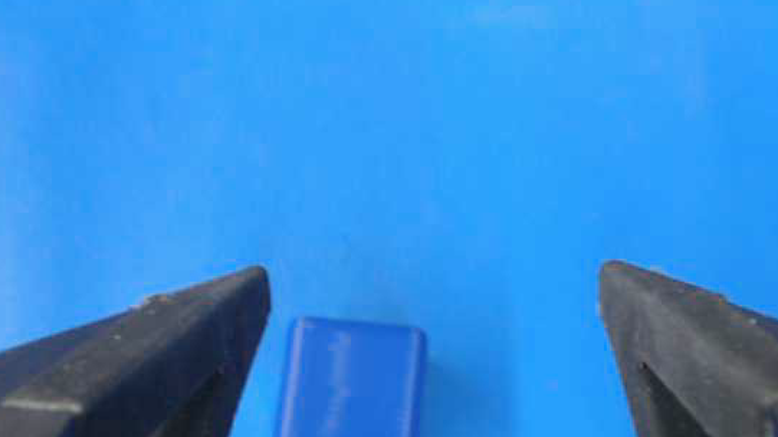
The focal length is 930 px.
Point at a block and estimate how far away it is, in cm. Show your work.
Location: (351, 396)
Edges: (280, 391), (419, 405)
Size in the image = sqrt((419 - 280)^2 + (405 - 391)^2) = 140 px
Actual size ≈ 3.9 cm
Depth = focal length * actual size / size in the image = 930 * 3.9 / 140 = 25.9 cm
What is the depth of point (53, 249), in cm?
30.3
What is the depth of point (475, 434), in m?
0.295
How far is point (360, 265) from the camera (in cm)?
30.6
